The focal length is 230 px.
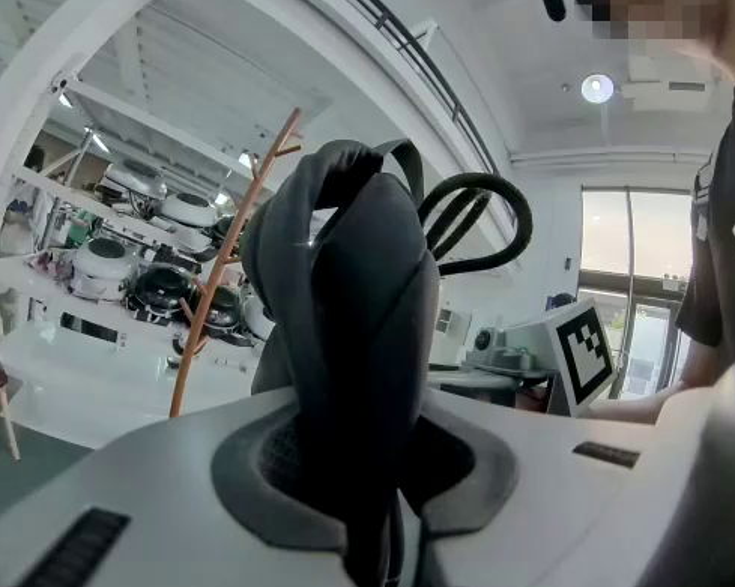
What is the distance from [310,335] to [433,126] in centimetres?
219.6

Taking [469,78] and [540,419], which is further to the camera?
[469,78]

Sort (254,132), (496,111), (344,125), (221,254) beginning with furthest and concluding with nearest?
(496,111)
(254,132)
(344,125)
(221,254)

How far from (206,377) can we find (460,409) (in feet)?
5.772

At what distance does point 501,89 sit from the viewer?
3087 mm

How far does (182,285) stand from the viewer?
103.3 centimetres

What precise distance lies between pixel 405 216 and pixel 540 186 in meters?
6.142

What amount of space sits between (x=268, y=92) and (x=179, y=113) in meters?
1.535

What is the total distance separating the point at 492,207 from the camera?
8.677ft

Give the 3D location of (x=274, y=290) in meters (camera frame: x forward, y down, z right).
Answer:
(0.080, -0.001, -0.034)

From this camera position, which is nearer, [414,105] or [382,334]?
[382,334]

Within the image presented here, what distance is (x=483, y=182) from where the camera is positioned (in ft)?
0.327

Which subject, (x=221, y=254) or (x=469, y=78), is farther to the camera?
(x=469, y=78)

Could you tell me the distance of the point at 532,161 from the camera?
13.416 ft

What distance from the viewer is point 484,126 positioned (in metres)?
3.234

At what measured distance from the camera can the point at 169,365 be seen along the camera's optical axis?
1203 millimetres

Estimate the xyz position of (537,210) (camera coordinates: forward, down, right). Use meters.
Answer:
(4.100, -1.715, 3.697)

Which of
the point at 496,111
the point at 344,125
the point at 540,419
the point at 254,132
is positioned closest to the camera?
the point at 540,419

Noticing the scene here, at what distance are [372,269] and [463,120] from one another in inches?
138.59

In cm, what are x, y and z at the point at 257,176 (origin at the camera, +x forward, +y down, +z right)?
(64.1, -38.1, -36.0)

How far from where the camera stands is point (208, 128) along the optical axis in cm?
210.1

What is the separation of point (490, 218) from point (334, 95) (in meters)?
2.486

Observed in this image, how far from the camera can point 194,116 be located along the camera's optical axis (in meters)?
1.887
